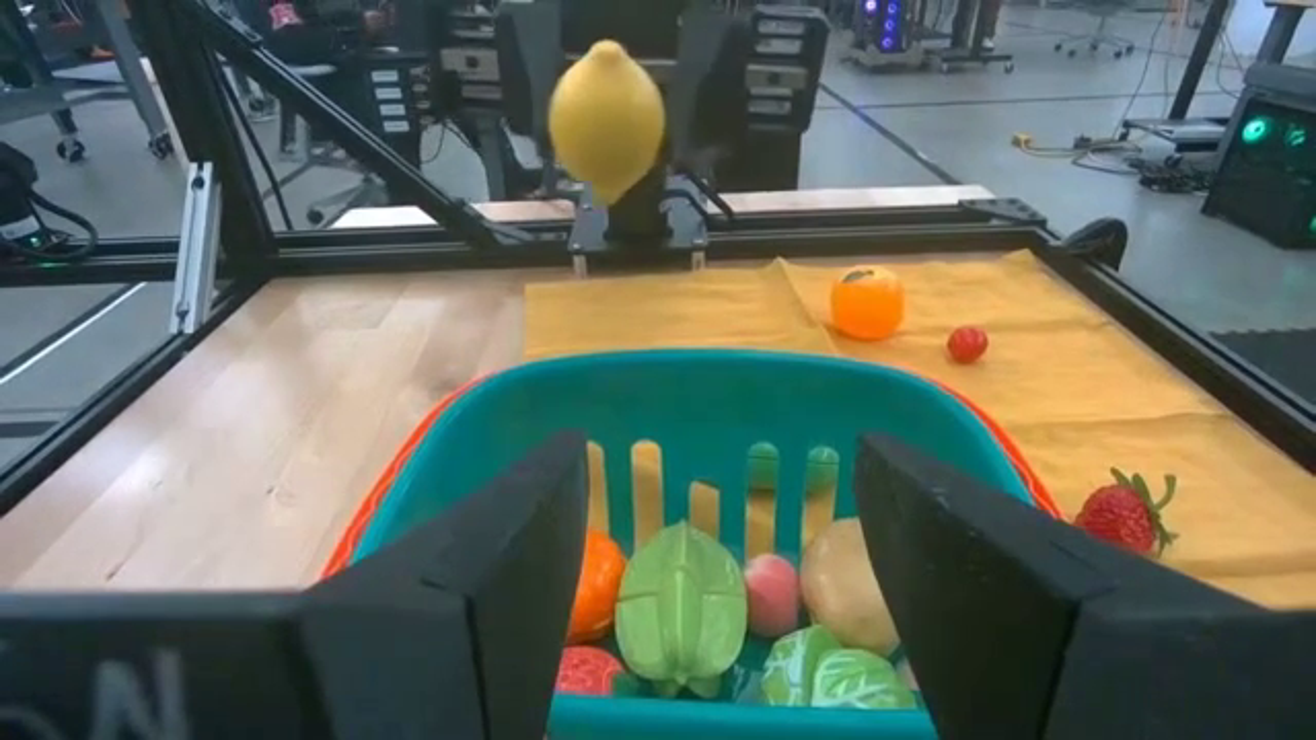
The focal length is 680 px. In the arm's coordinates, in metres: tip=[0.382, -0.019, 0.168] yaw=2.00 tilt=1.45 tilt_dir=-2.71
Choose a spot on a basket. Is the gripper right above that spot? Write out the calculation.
Basket: at (706, 401)
Where the gripper would land: below the picture
Offset right in the picture ≈ 0.009 m
Offset up in the picture ≈ 0.165 m
Picture right, in the arm's axes = (cos(yaw), sin(yaw)) = (cos(2.00), sin(2.00)) = (-0.416, 0.909)
Picture up, in the arm's axes = (-sin(yaw), cos(yaw)) = (-0.909, -0.416)
Move = offset right · picture right + offset up · picture up = 0.009 · (-0.416, 0.909) + 0.165 · (-0.909, -0.416) = (-0.154, -0.060) m
New position = tip + move = (0.382, -0.019) + (-0.154, -0.060) = (0.228, -0.079) m
Distance to move = √((-0.154)² + (-0.060)²) = 0.165 m
Lined up (within 0.02 m)? 0.165 ≥ 0.02, so no
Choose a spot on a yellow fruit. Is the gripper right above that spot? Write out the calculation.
Yellow fruit: at (605, 105)
Where the gripper would land: below the picture
Offset right in the picture ≈ -0.028 m
Offset up in the picture ≈ 0.163 m
Picture right, in the arm's axes = (cos(yaw), sin(yaw)) = (cos(2.00), sin(2.00)) = (-0.416, 0.909)
Picture up, in the arm's axes = (-sin(yaw), cos(yaw)) = (-0.909, -0.416)
Move = offset right · picture right + offset up · picture up = -0.028 · (-0.416, 0.909) + 0.163 · (-0.909, -0.416) = (-0.137, -0.093) m
New position = tip + move = (0.382, -0.019) + (-0.137, -0.093) = (0.245, -0.112) m
Distance to move = √((-0.137)² + (-0.093)²) = 0.166 m
Lined up (within 0.02 m)? 0.166 ≥ 0.02, so no
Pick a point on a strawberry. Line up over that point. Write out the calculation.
Strawberry: at (1117, 516)
Where the gripper would land: below the picture
Offset right in the picture ≈ 0.204 m
Offset up in the picture ≈ 0.159 m
Picture right, in the arm's axes = (cos(yaw), sin(yaw)) = (cos(2.00), sin(2.00)) = (-0.416, 0.909)
Picture up, in the arm's axes = (-sin(yaw), cos(yaw)) = (-0.909, -0.416)
Move = offset right · picture right + offset up · picture up = 0.204 · (-0.416, 0.909) + 0.159 · (-0.909, -0.416) = (-0.229, 0.119) m
New position = tip + move = (0.382, -0.019) + (-0.229, 0.119) = (0.153, 0.100) m
Distance to move = √((-0.229)² + 0.119²) = 0.258 m
Lined up already (within 0.02 m)? 0.258 ≥ 0.02, so no
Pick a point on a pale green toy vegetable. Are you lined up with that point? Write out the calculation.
Pale green toy vegetable: at (683, 609)
Where the gripper would land: below the picture
Offset right in the picture ≈ -0.005 m
Offset up in the picture ≈ 0.090 m
Picture right, in the arm's axes = (cos(yaw), sin(yaw)) = (cos(2.00), sin(2.00)) = (-0.416, 0.909)
Picture up, in the arm's axes = (-sin(yaw), cos(yaw)) = (-0.909, -0.416)
Move = offset right · picture right + offset up · picture up = -0.005 · (-0.416, 0.909) + 0.090 · (-0.909, -0.416) = (-0.080, -0.042) m
New position = tip + move = (0.382, -0.019) + (-0.080, -0.042) = (0.302, -0.061) m
Distance to move = √((-0.080)² + (-0.042)²) = 0.090 m
Lined up (within 0.02 m)? 0.090 ≥ 0.02, so no
